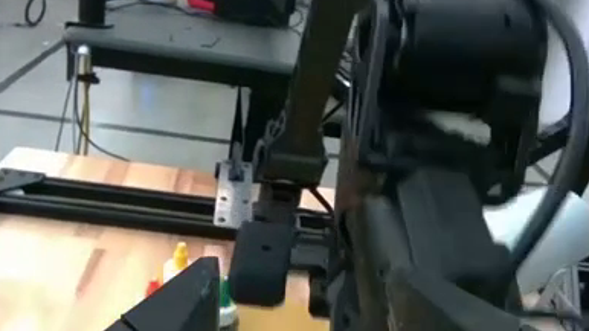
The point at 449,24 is 14.0 inches above the work surface.
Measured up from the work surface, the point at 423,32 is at 13.8 inches.
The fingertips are 12.4 inches off the work surface.
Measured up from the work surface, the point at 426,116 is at 12.5 inches.
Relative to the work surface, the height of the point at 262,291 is 6.7 inches.
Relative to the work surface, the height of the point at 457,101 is 12.8 inches.
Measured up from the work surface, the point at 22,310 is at 0.0 inches.
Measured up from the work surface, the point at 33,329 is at 0.0 inches.
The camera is 15.3 inches above the work surface.
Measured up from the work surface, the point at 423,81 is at 13.1 inches.
